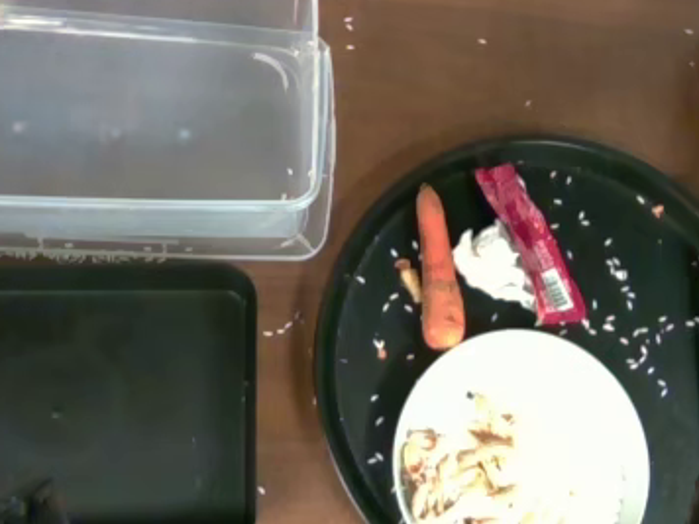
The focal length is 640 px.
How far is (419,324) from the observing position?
0.47 meters

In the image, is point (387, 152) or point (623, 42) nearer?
point (387, 152)

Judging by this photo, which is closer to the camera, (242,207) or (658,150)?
(242,207)

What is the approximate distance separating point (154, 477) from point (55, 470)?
0.06 m

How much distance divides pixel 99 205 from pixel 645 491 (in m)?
0.41

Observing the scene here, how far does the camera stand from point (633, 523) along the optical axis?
0.43 meters

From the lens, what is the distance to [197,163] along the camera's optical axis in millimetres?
491

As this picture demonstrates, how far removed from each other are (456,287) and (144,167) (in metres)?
0.25

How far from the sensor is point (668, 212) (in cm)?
51.6

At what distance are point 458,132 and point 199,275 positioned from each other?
237 mm

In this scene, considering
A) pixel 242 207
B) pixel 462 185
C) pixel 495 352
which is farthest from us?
pixel 462 185

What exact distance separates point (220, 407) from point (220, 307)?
0.233ft

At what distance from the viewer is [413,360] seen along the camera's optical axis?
0.47m

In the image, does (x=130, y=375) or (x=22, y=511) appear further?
(x=130, y=375)

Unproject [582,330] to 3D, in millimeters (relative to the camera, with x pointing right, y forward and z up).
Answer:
(180, 484, -53)

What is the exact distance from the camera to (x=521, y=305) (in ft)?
1.58

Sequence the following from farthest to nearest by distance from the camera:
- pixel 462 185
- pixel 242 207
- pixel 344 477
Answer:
1. pixel 462 185
2. pixel 344 477
3. pixel 242 207

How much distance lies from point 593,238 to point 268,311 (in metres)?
0.27

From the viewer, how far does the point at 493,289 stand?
0.48m

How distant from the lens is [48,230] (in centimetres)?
43.9

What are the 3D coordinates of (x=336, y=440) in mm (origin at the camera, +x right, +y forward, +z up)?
(-8, 434, -123)

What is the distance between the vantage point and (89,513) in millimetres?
420

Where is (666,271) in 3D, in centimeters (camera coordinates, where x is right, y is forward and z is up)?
(25.8, 50.4, -0.8)
